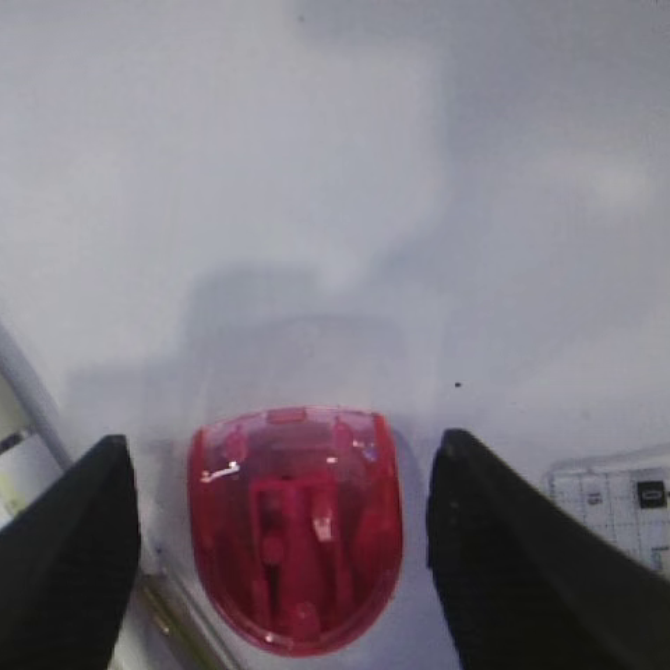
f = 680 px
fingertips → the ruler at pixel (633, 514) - 7.2 centimetres.
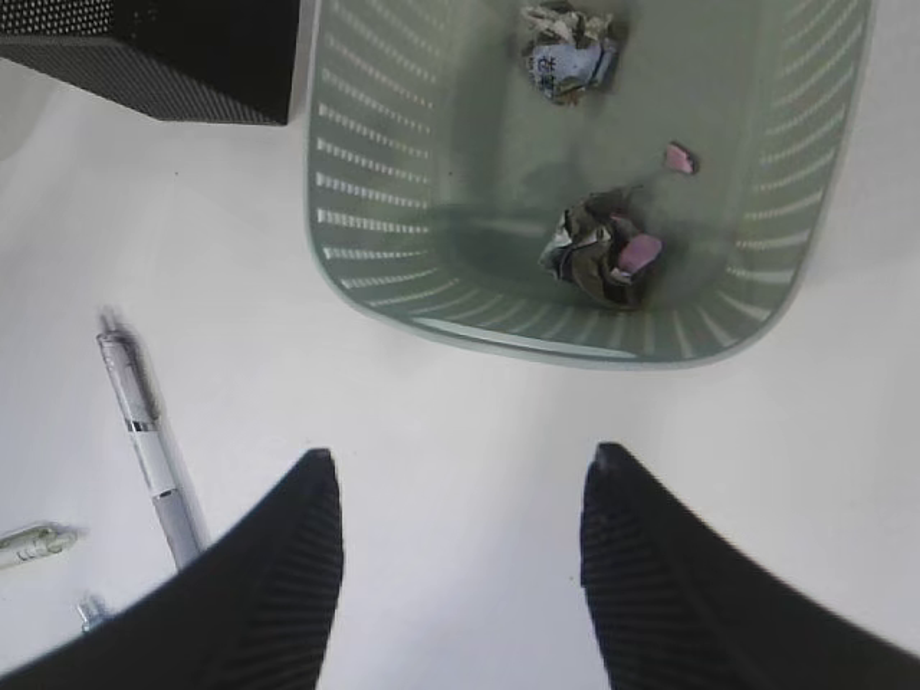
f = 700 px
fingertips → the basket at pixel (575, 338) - 11.4 centimetres.
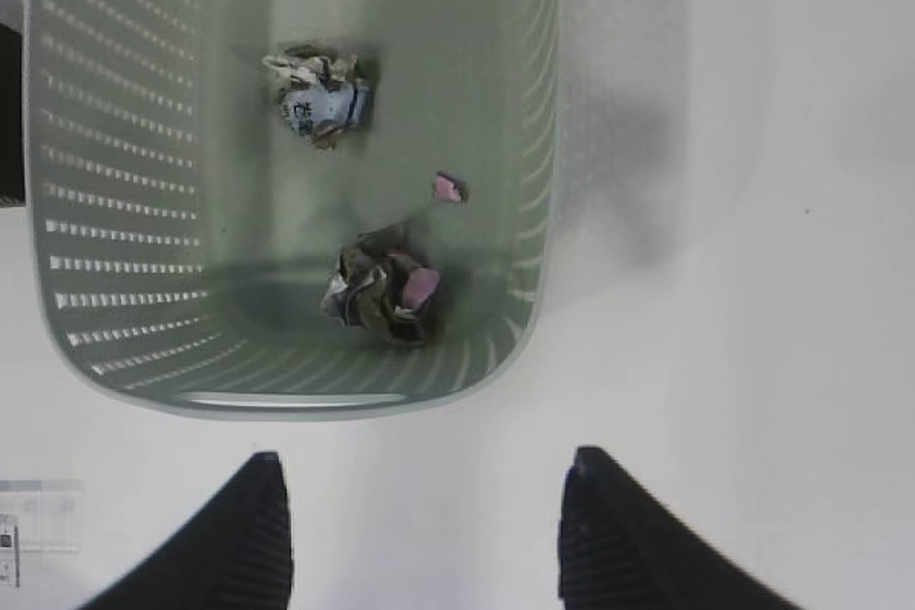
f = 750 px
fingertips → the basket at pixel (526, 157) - 18.6 centimetres.
